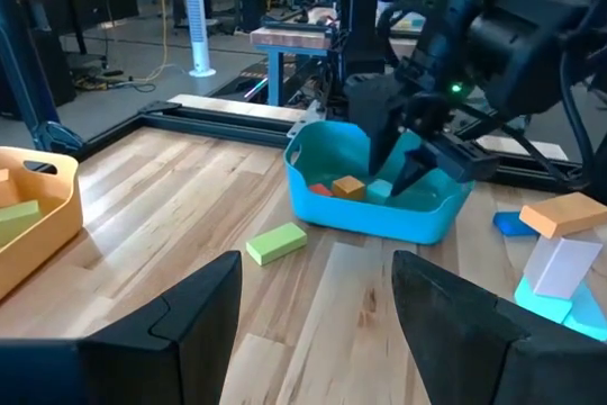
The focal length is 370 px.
[request] Packing a shelf left to right in the order shown in the photo, does the green block at (274, 243) go in before or after the orange block at (571, 213)?
[reply] before
[request] If the camera image is displayed rotated a half-turn, which side, right or left, would the green block at (274, 243) be on relative to the orange block at (571, 213)?
[reply] right
